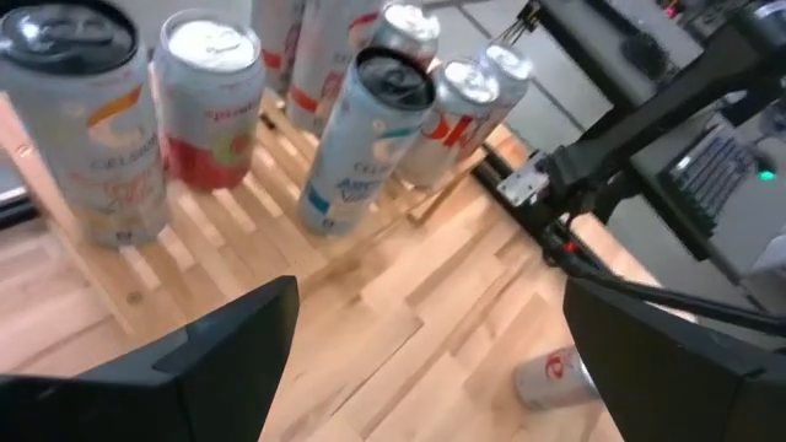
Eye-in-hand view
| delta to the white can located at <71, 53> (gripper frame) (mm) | 144 to the left / 66 up / 80 forward |
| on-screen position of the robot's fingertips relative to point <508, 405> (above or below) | above |
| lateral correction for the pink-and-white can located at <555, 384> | right |
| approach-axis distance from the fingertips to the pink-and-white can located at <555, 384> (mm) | 278 |
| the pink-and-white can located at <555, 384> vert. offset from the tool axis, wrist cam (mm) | 281 down |
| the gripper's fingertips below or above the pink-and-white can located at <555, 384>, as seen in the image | above |
